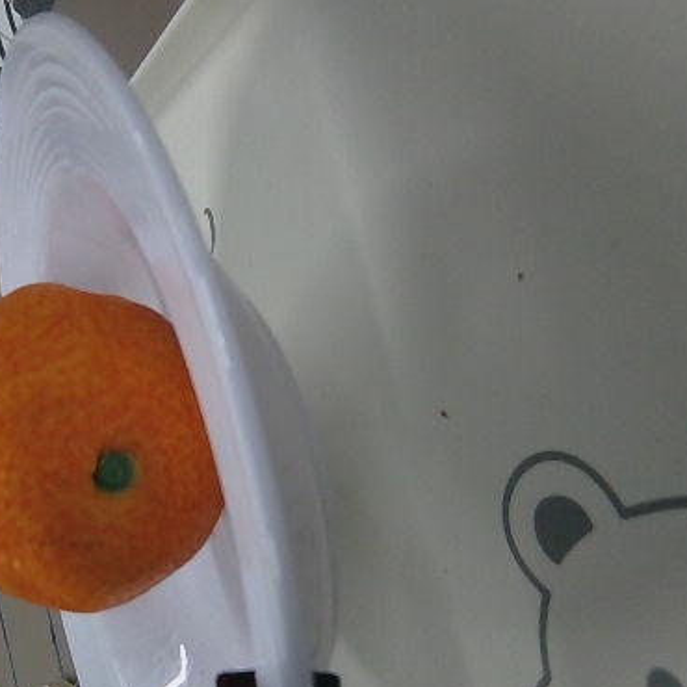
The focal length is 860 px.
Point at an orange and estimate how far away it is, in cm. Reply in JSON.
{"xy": [64, 479], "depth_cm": 16.7}
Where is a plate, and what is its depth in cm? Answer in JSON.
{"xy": [91, 210], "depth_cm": 22.7}
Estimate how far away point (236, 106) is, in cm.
27.2
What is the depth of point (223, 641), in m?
0.231
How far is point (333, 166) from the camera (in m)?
0.234
